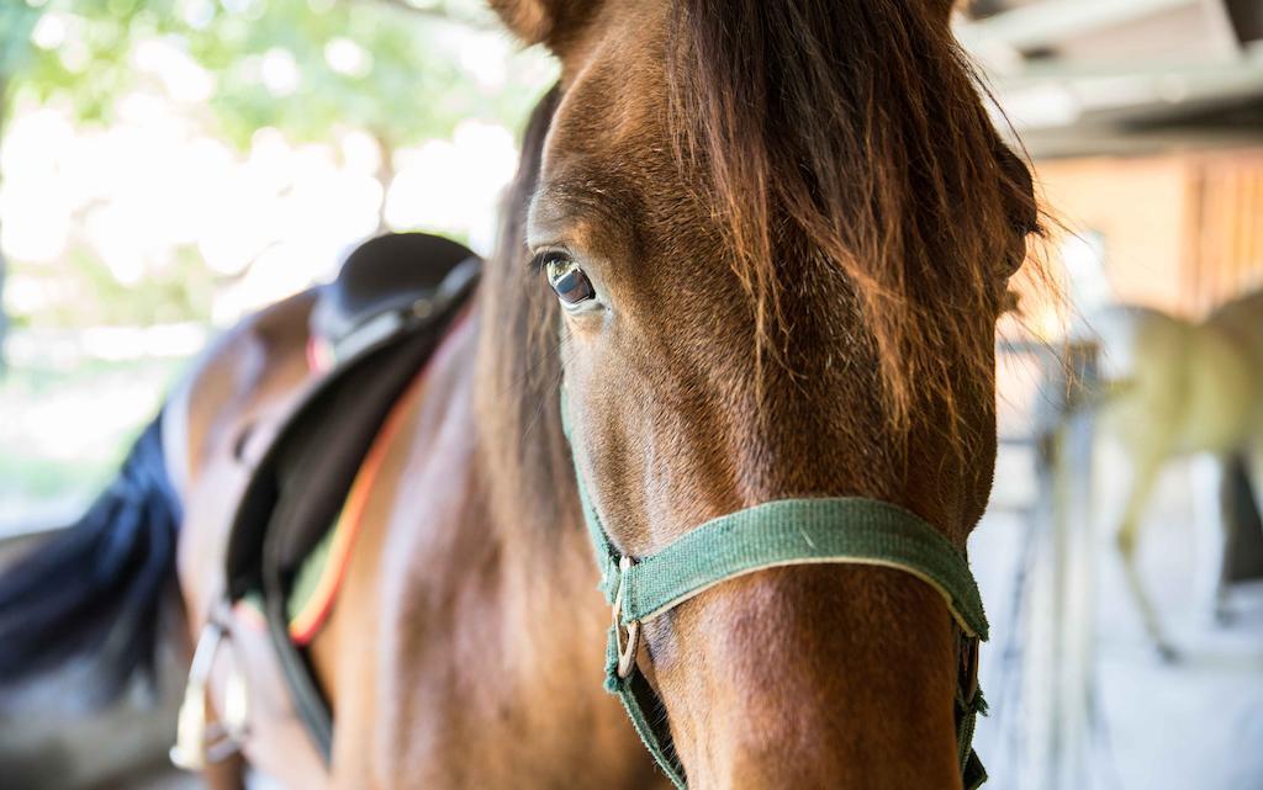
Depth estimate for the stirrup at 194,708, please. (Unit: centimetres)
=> 108
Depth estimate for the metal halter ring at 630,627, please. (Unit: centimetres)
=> 63
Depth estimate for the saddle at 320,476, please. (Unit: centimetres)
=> 98
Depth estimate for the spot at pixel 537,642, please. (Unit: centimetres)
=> 79
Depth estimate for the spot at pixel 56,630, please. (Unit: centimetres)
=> 118
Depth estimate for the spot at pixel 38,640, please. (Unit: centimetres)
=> 117
